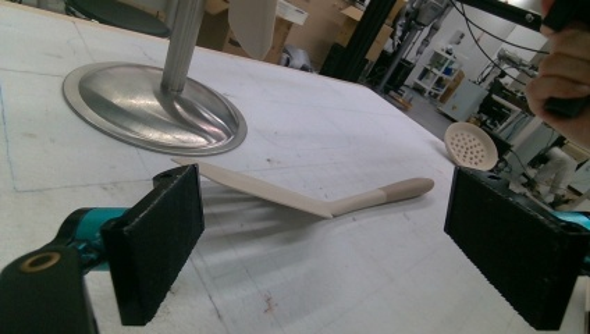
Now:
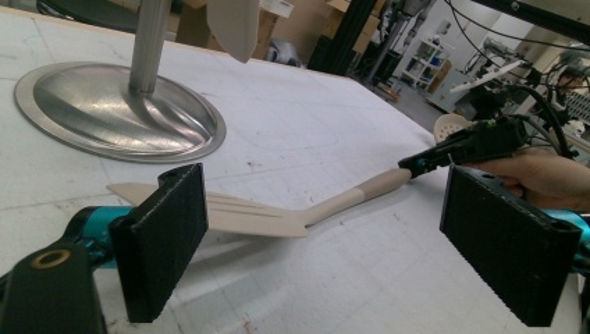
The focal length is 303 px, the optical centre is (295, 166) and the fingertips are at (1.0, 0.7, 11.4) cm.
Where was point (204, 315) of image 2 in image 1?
[231, 290]
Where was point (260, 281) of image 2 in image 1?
[280, 265]
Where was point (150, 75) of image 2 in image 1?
[181, 76]
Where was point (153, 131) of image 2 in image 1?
[182, 127]
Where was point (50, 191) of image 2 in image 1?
[96, 174]
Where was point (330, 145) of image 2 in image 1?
[344, 147]
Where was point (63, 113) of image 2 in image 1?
[104, 107]
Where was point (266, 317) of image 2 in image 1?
[286, 296]
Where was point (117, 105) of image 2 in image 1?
[151, 101]
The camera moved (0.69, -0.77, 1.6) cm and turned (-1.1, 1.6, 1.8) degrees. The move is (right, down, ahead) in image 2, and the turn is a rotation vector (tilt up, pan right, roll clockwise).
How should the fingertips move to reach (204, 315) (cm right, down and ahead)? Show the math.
Match in image 1: (231, 290)
Lens distortion: small
Corrected for the turn = (231, 290) rotated by (1.1, -1.6, -1.8) degrees = (226, 286)
Parallax in y = 286 − 315 = -29 px
Pixels from centre = 286 − 166 = 120 px
Depth = (focal length × move down − pixels from centre × move ahead) / parallax = (303 × (-0.77) − 120 × 1.6) / (-29) = (-233.31 − 192) / (-29) = -425.31 / (-29) = 14.7 cm
Right of the camera = (x − centre x) × depth / focal length = (204 − 295) × 14.7 / 303 = -4.4 cm
Down from the camera = (y − centre y) × depth / focal length = (315 − 166) × 14.7 / 303 = 7.2 cm
Offset = (right, down, depth) − fingertips = (-4.4, 7.2, 14.7) − (1.0, 0.7, 11.4) = (-5.4, 6.5, 3.3) cm
Would the fingertips close on that exact spot? no
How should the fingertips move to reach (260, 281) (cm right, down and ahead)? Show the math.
Match in image 1: (280, 265)
Lens distortion: small
Corrected for the turn = (280, 265) rotated by (1.1, -1.6, -1.8) degrees = (275, 259)
Parallax in y = 259 − 281 = -22 px
Pixels from centre = 259 − 166 = 93 px
Depth = (focal length × move down − pixels from centre × move ahead) / parallax = (303 × (-0.77) − 93 × 1.6) / (-22) = (-233.31 − 148.8) / (-22) = -382.11 / (-22) = 17.4 cm
Right of the camera = (x − centre x) × depth / focal length = (260 − 295) × 17.4 / 303 = -2.0 cm
Down from the camera = (y − centre y) × depth / focal length = (281 − 166) × 17.4 / 303 = 6.6 cm
Offset = (right, down, depth) − fingertips = (-2.0, 6.6, 17.4) − (1.0, 0.7, 11.4) = (-3.0, 5.9, 6.0) cm
Would the fingertips close on that exact spot? no
